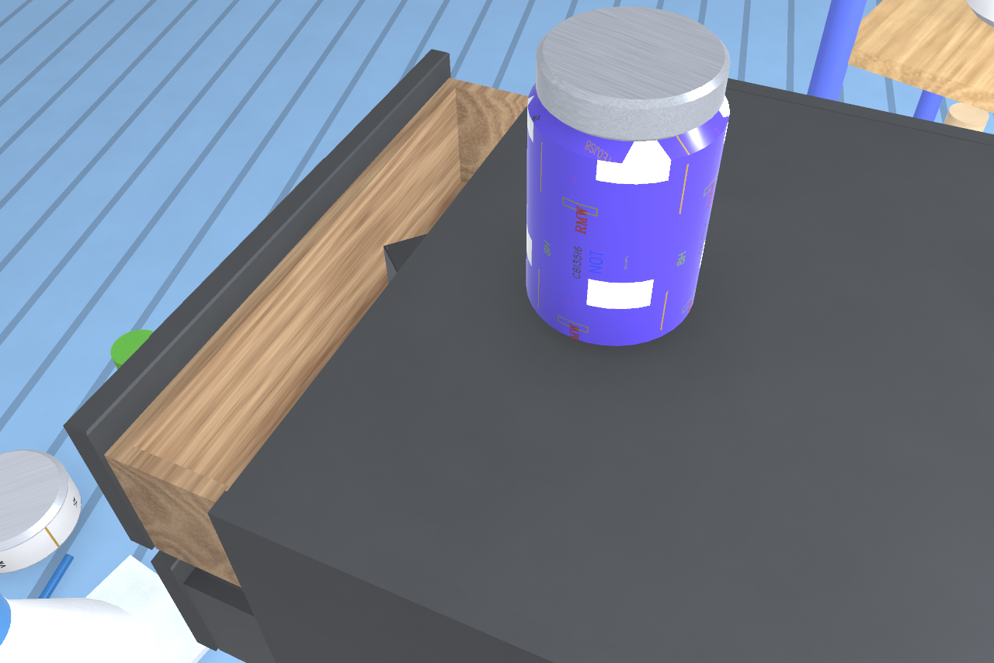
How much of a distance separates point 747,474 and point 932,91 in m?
0.320

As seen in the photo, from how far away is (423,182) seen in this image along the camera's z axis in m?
0.533

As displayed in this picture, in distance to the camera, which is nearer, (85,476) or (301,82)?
(85,476)

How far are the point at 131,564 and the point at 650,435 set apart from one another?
0.448 meters

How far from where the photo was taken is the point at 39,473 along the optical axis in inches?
25.40

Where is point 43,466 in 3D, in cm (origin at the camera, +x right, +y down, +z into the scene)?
(-32.2, 9.6, 64.9)

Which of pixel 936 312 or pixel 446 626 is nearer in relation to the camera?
pixel 446 626

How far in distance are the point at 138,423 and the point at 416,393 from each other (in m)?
0.118

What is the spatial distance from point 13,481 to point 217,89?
22.20 inches

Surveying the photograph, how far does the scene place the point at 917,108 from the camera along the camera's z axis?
84.5cm

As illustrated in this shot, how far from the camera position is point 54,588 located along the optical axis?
24.35 inches

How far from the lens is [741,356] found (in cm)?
34.9

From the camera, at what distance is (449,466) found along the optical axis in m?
0.316

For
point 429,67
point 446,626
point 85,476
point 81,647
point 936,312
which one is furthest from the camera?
point 85,476

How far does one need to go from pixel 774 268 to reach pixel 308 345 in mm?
230

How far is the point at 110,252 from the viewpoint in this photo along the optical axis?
2.821 ft

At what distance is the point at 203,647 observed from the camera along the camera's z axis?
0.585 m

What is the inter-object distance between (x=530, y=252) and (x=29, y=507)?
460mm

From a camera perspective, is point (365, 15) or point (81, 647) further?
point (365, 15)

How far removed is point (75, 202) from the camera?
0.914 meters

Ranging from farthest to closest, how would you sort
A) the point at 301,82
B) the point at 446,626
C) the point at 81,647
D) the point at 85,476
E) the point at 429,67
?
the point at 301,82 > the point at 85,476 > the point at 429,67 > the point at 81,647 > the point at 446,626

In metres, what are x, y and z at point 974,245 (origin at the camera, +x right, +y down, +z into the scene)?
(0.204, -0.037, 0.390)

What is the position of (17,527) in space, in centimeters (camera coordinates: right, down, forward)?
(-32.3, 13.2, 61.5)
